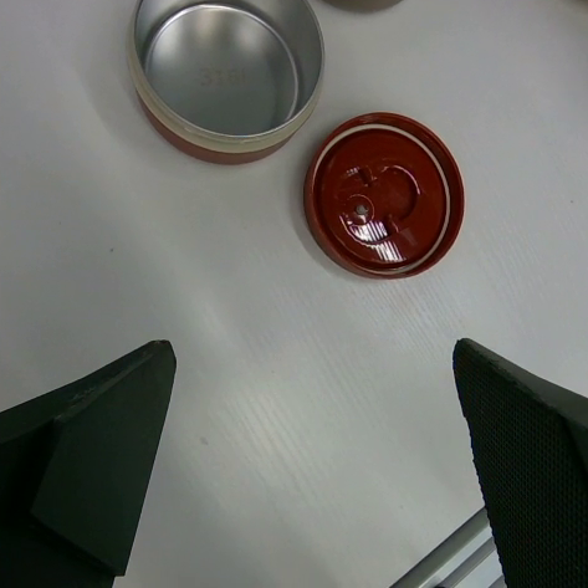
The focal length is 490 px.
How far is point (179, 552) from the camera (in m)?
0.30
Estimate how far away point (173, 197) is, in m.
0.32
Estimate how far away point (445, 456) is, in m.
0.36
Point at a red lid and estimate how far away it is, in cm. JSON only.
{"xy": [383, 183], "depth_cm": 34.9}
